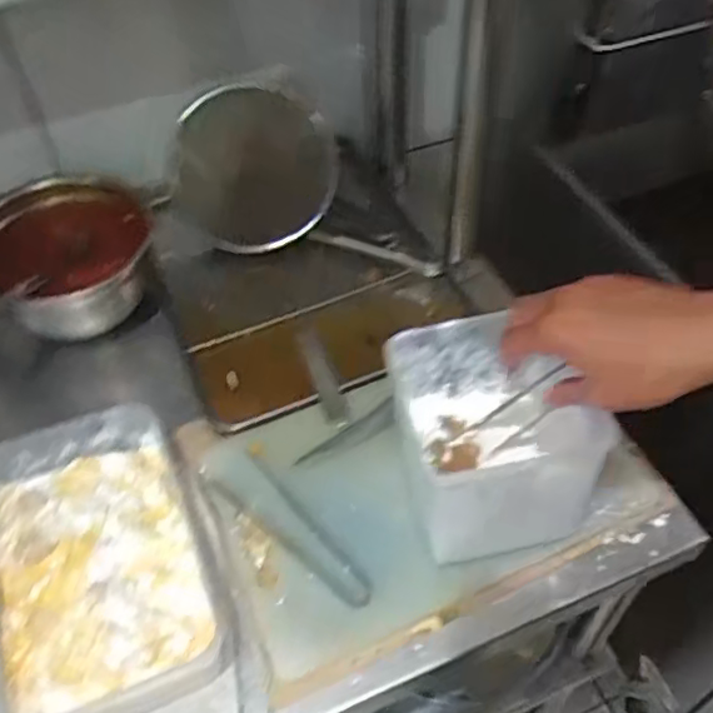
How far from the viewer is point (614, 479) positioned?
0.620 m

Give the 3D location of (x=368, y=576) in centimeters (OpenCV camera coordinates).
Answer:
(1.0, 17.7, 58.2)

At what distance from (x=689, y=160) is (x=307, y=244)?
1.877 feet

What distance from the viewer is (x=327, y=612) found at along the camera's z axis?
56.3 cm

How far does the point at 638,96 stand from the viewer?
36.35 inches

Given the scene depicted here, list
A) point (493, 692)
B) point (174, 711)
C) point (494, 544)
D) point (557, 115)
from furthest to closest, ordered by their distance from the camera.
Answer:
point (557, 115)
point (493, 692)
point (494, 544)
point (174, 711)

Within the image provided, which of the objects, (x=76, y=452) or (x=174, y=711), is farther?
(x=76, y=452)

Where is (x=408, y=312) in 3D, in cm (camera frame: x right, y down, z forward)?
(5.6, -4.8, 77.9)

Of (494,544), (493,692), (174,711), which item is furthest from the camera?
(493,692)

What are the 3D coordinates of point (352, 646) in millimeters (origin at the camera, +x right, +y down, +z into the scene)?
(-3, 224, 557)

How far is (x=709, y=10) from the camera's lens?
837 millimetres

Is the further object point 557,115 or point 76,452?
point 557,115

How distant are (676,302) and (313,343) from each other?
373 millimetres

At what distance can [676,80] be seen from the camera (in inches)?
35.52

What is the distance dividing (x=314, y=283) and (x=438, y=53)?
0.411 m

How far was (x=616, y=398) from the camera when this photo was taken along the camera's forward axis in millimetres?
427

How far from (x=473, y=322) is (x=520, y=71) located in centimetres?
47.2

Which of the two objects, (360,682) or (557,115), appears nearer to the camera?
(360,682)

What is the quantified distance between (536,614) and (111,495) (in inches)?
14.31

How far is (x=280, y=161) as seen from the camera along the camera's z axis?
2.727ft

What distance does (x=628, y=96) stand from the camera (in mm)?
925

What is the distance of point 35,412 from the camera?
784mm

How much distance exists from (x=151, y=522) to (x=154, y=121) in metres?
0.499
